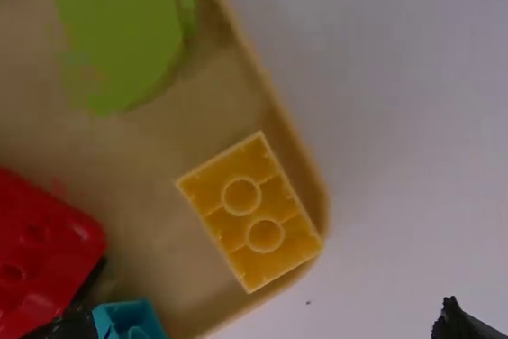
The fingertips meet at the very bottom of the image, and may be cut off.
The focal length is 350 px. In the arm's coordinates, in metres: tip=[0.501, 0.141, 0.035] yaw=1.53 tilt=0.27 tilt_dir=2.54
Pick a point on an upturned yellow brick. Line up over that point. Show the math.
Upturned yellow brick: pixel (251, 216)
Spot straight below the gripper: (249, 275)
Error right in the picture ≈ 0.001 m
Error up in the picture ≈ 0.021 m
Picture right, in the arm's axes = (cos(yaw), sin(yaw)) = (cos(1.53), sin(1.53)) = (0.041, 0.999)
Picture up, in the arm's axes = (-sin(yaw), cos(yaw)) = (-0.999, 0.041)
Move = error right · picture right + error up · picture up = 0.001 · (0.041, 0.999) + 0.021 · (-0.999, 0.041) = (-0.021, 0.002) m
Goal = tip + move = (0.501, 0.141) + (-0.021, 0.002) = (0.480, 0.143) m
Length of the move = √((-0.021)² + 0.002²) = 0.021 m
Lined up before the move (within 0.02 m)? 0.021 ≥ 0.02, so no
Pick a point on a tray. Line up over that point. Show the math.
Tray: pixel (259, 78)
Spot straight below the gripper: (249, 275)
Error right in the picture ≈ 0.006 m
Error up in the picture ≈ 0.068 m
Picture right, in the arm's axes = (cos(yaw), sin(yaw)) = (cos(1.53), sin(1.53)) = (0.041, 0.999)
Picture up, in the arm's axes = (-sin(yaw), cos(yaw)) = (-0.999, 0.041)
Move = error right · picture right + error up · picture up = 0.006 · (0.041, 0.999) + 0.068 · (-0.999, 0.041) = (-0.068, 0.009) m
Goal = tip + move = (0.501, 0.141) + (-0.068, 0.009) = (0.433, 0.150) m
Length of the move = √((-0.068)² + 0.009²) = 0.069 m
Lined up before the move (within 0.02 m)? 0.069 ≥ 0.02, so no
